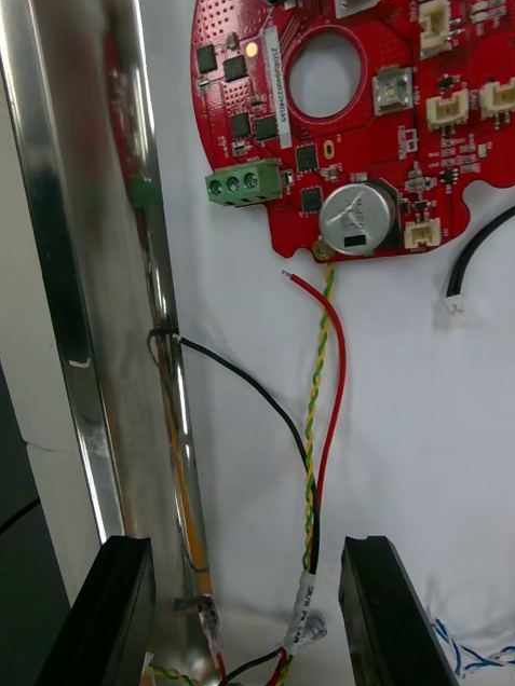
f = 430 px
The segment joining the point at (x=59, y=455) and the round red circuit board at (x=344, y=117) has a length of 0.164 m.
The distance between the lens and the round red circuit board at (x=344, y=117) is 0.105 m.
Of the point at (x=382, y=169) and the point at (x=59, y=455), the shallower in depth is the point at (x=382, y=169).
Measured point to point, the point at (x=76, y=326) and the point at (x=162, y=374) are 0.036 m apart.
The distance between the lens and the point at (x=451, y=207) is 0.103 m.
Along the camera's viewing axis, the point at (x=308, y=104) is 0.110 m out.
